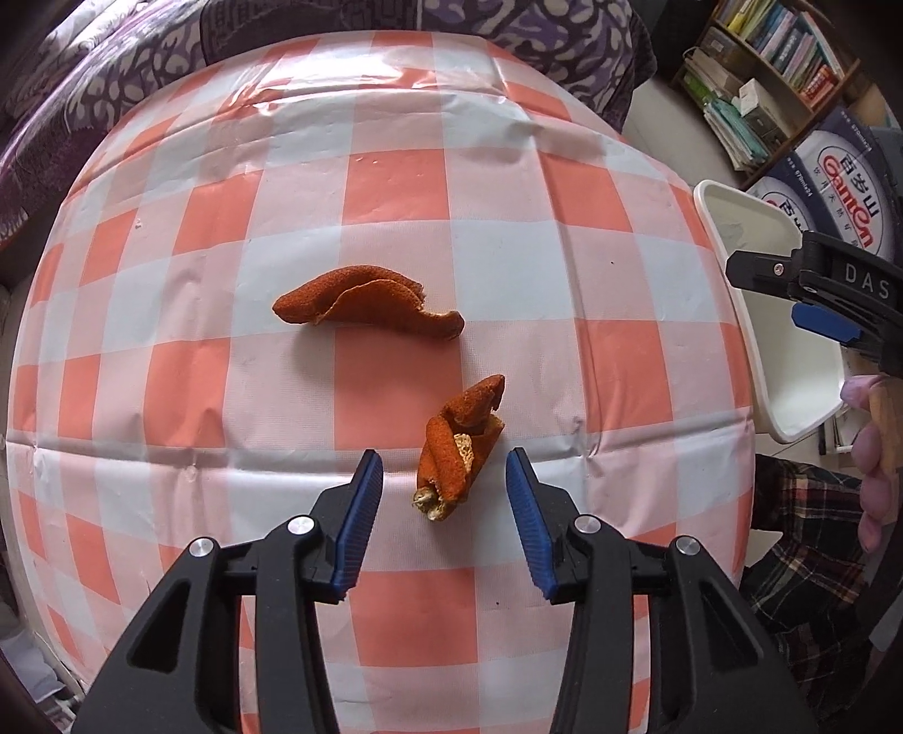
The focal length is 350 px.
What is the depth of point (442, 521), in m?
0.139
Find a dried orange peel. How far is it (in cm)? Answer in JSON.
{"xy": [462, 437], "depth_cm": 13.1}
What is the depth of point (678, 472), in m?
0.151
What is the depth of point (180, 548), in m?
0.125
